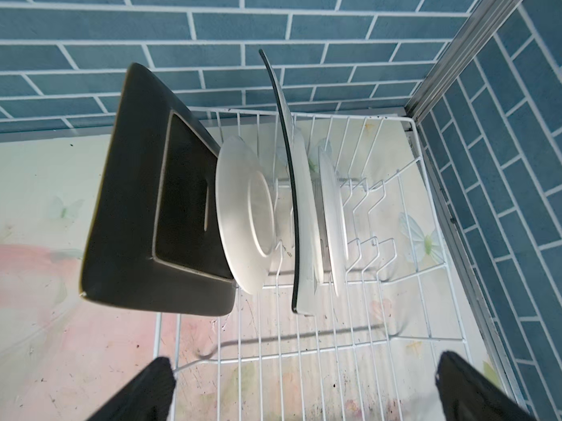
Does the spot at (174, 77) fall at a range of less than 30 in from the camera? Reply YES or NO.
YES
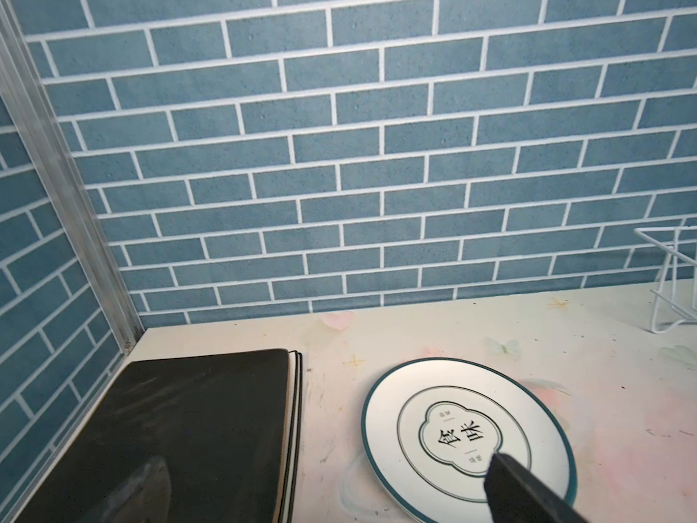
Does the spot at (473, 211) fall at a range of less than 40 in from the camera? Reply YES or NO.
YES
